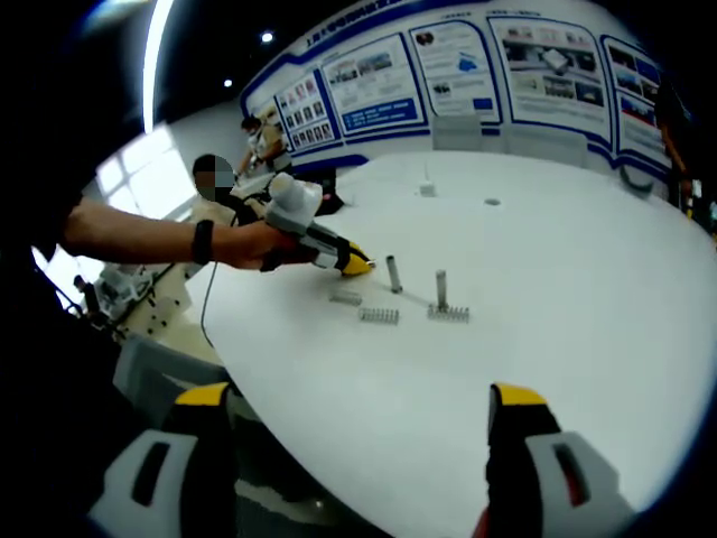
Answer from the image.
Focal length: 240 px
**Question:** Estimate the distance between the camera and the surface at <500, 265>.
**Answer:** 31.7 centimeters

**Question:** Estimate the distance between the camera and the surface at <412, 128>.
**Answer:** 203.4 centimeters

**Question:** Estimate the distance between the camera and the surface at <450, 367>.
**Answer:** 22.4 centimeters

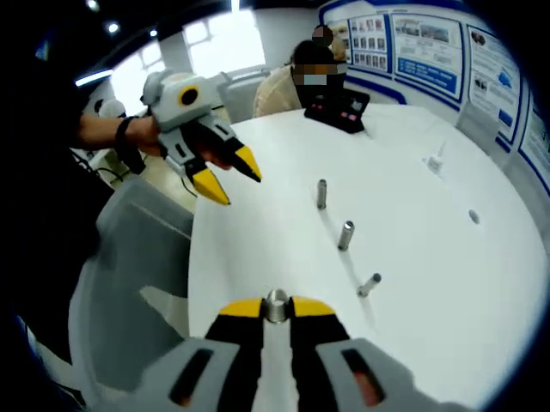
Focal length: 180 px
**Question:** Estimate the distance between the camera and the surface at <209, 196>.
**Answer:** 18.4 centimeters

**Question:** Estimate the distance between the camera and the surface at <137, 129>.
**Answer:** 19.2 centimeters

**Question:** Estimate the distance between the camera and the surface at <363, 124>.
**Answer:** 51.0 centimeters

